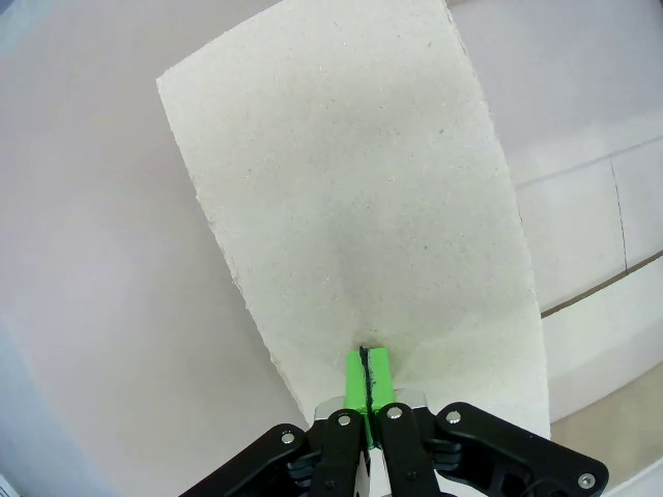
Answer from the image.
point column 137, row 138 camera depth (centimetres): 23
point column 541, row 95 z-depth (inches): 8
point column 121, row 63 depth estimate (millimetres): 217
